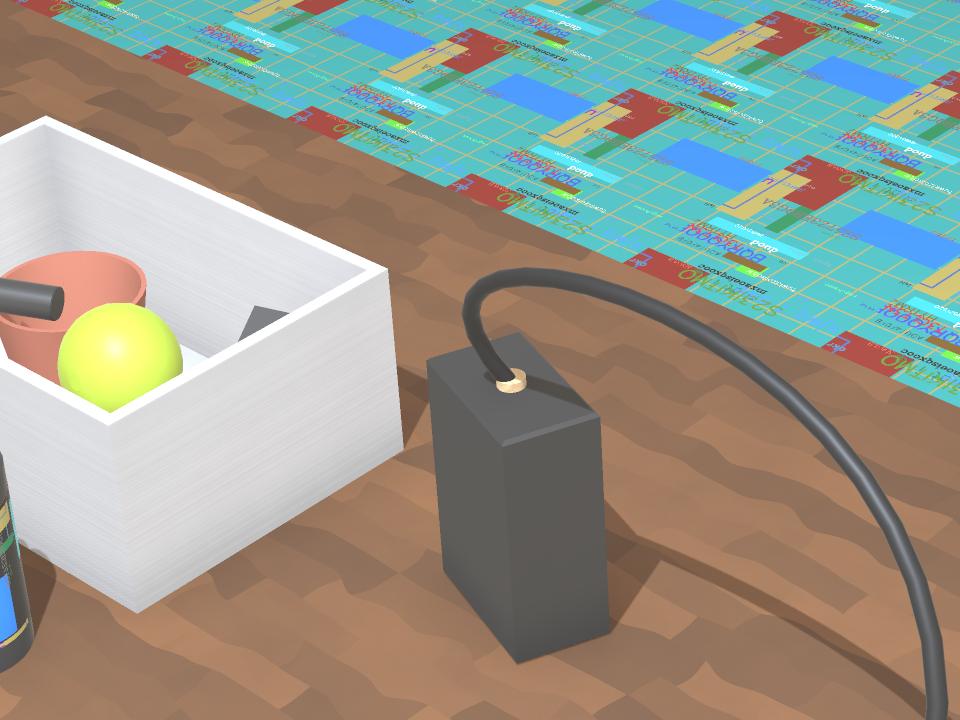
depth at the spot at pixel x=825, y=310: 2.94 meters
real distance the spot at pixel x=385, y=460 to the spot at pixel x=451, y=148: 1.68 meters
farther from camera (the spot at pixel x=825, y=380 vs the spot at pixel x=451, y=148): the spot at pixel x=451, y=148
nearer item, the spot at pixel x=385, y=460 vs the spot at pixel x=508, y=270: the spot at pixel x=508, y=270
